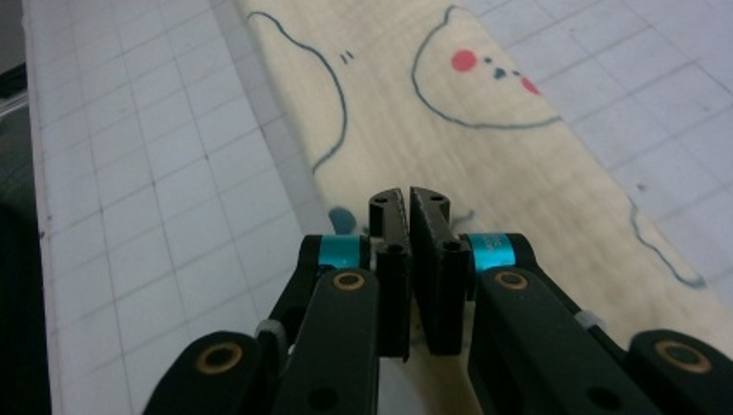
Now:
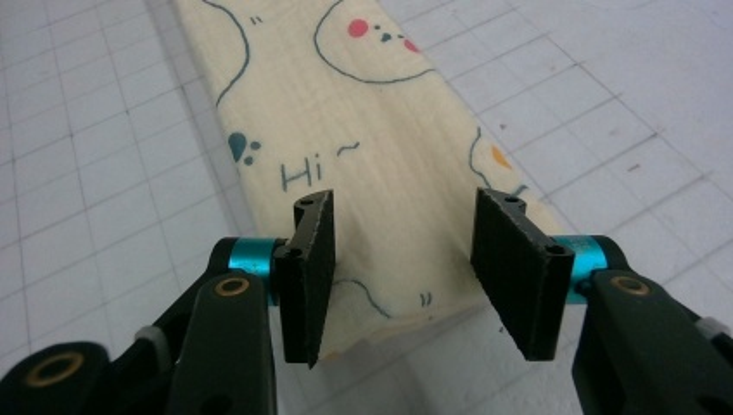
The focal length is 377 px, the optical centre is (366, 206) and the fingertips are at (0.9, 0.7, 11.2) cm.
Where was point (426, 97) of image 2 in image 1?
[557, 151]
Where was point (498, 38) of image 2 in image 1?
[631, 67]
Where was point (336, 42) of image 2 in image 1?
[437, 77]
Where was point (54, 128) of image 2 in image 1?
[136, 175]
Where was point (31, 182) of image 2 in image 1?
[119, 236]
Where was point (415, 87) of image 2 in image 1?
[541, 137]
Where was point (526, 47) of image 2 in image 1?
[668, 79]
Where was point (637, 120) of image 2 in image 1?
out of view
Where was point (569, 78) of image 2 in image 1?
[728, 122]
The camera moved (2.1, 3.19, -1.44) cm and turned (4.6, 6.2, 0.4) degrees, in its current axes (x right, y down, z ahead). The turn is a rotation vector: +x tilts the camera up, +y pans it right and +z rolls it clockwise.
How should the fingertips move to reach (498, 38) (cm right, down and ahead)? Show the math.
Same point in image 1: (631, 67)
Lens distortion: small
Without the rotation = (631, 67) rotated by (-4.6, -6.2, -0.4) degrees = (568, 107)
Disparity in x = 568 - 498 = 70 px
Pixels from centre = 568 - 366 = 202 px
Depth = (focal length * move right - pixels from centre * move ahead) / disparity = (377 * 2.1 - 202 * (-1.44)) / 70 = (791.7 - (-290.88)) / 70 = 1082.58 / 70 = 15.5 cm
Right of the camera = (x - centre x) * depth / focal length = (498 - 366) * 15.5 / 377 = 5.4 cm
Down from the camera = (y - centre y) * depth / focal length = (38 - 206) * 15.5 / 377 = -6.9 cm
Offset = (right, down, depth) - fingertips = (5.4, -6.9, 15.5) - (0.9, 0.7, 11.2) = (4.5, -7.6, 4.3) cm
If I closed now, would that point be between the fingertips? no
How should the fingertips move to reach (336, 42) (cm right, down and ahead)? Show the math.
Same point in image 1: (437, 77)
Lens distortion: small
Without the rotation = (437, 77) rotated by (-4.6, -6.2, -0.4) degrees = (393, 111)
Disparity in y = 111 - 42 = 69 px
Pixels from centre = 111 - 206 = -95 px
Depth = (focal length * move down - pixels from centre * move ahead) / disparity = (377 * 3.19 - (-95) * (-1.44)) / 69 = (1202.63 - 136.8) / 69 = 1065.83 / 69 = 15.4 cm
Right of the camera = (x - centre x) * depth / focal length = (336 - 366) * 15.4 / 377 = -1.2 cm
Down from the camera = (y - centre y) * depth / focal length = (42 - 206) * 15.4 / 377 = -6.7 cm
Offset = (right, down, depth) - fingertips = (-1.2, -6.7, 15.4) - (0.9, 0.7, 11.2) = (-2.1, -7.4, 4.2) cm
If I closed now, would that point be between the fingertips? no
